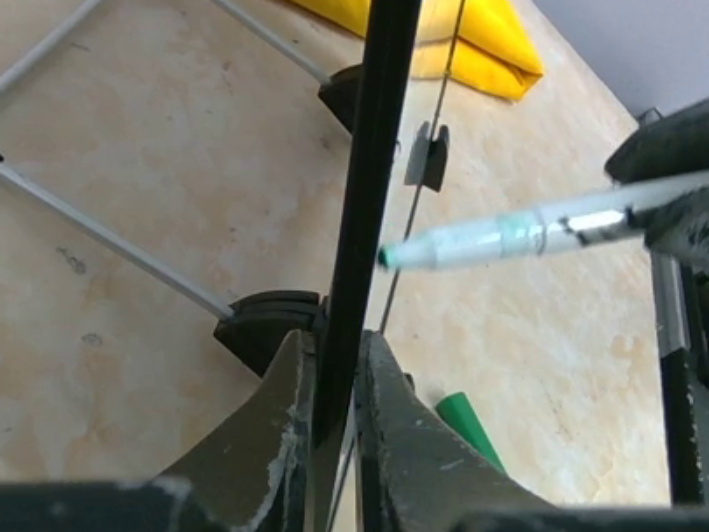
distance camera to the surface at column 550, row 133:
0.57 m
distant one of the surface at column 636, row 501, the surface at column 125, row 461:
The surface at column 636, row 501
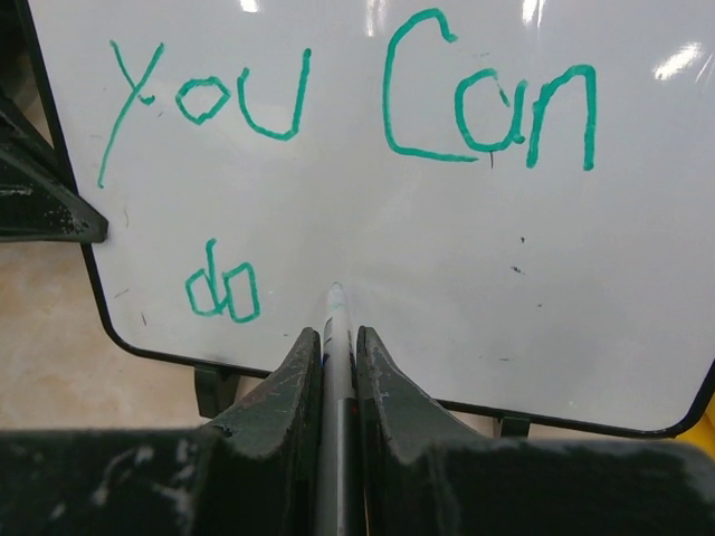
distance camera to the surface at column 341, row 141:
0.20 m
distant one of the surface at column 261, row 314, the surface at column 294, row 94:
The surface at column 261, row 314
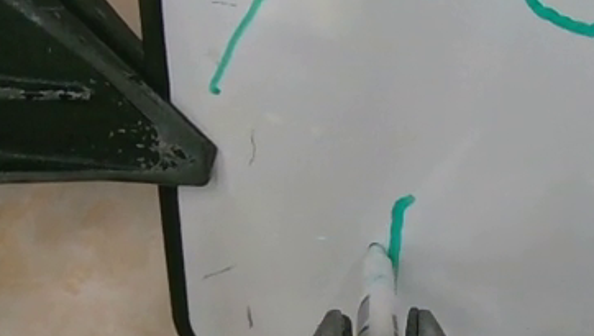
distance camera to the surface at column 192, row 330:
0.24 m
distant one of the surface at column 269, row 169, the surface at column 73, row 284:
The surface at column 73, row 284
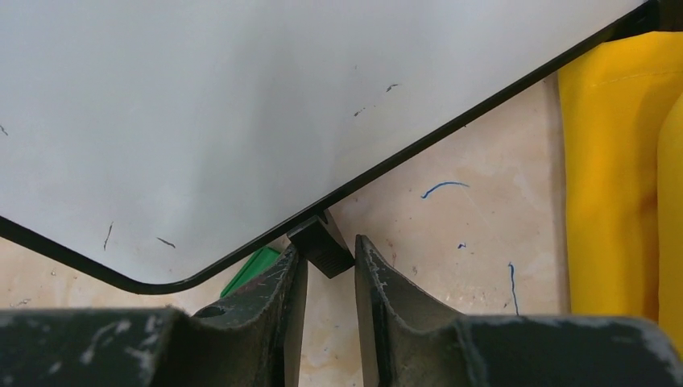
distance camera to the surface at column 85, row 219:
0.11 m
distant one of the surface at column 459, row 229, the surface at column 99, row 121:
The surface at column 459, row 229
